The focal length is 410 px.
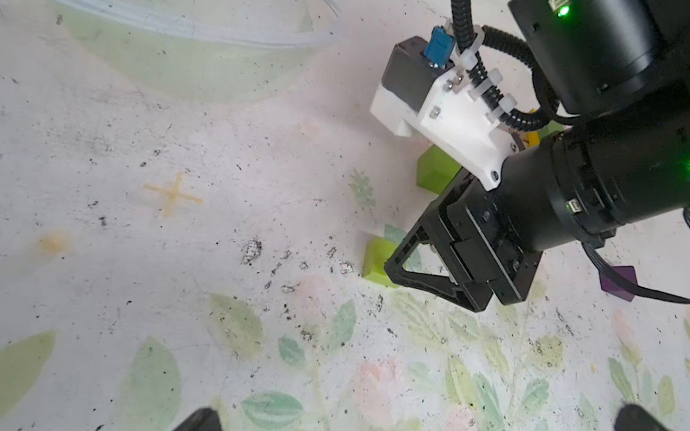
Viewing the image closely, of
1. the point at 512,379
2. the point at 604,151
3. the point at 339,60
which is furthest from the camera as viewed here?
the point at 339,60

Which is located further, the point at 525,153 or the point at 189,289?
the point at 189,289

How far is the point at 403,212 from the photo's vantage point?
14.29 inches

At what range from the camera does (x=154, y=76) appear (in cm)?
31.7

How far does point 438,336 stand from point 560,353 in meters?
0.151

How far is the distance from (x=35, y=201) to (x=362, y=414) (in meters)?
0.225

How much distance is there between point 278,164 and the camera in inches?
13.00

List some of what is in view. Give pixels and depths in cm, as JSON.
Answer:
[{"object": "blue connector", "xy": [439, 48], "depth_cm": 22.3}]

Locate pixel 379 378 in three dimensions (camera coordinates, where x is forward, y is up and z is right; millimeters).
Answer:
(299, -109, 27)

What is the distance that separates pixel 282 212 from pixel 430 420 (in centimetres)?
18.2

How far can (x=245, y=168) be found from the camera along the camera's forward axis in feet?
1.044

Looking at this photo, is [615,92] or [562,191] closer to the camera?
[615,92]

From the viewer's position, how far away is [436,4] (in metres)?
0.512

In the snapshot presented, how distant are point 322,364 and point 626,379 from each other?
0.352 m

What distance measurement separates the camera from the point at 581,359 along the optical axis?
0.389 metres

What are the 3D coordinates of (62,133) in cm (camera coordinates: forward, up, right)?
(28.0, 4.7, -16.4)

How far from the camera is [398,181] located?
0.373 m

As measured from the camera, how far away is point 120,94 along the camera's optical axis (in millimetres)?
302
